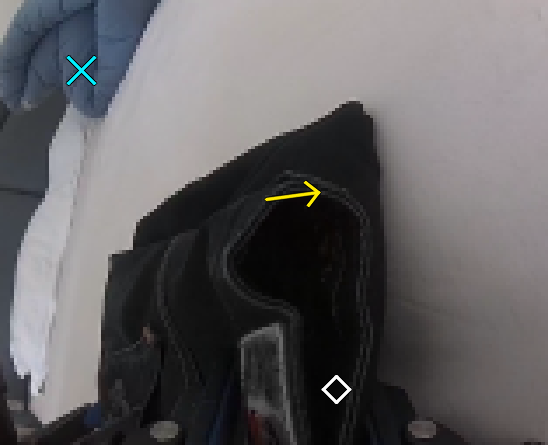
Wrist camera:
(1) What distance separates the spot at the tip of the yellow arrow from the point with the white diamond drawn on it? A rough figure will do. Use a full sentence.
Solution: The vector from the spot at the tip of the yellow arrow to the point with the white diamond drawn on it has a length of 5 cm.
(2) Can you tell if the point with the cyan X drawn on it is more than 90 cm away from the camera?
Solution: yep
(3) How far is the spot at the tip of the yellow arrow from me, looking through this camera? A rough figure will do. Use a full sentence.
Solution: Looking through the camera, the spot at the tip of the yellow arrow is about 9 cm away.
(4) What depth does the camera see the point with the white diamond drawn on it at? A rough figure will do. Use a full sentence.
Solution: The depth of the point with the white diamond drawn on it is 8 cm.
